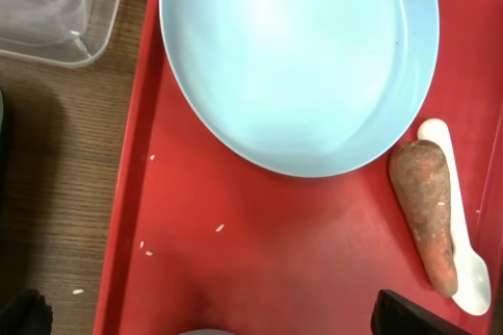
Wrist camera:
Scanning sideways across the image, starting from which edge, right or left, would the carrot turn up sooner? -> right
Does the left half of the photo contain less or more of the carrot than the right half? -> less
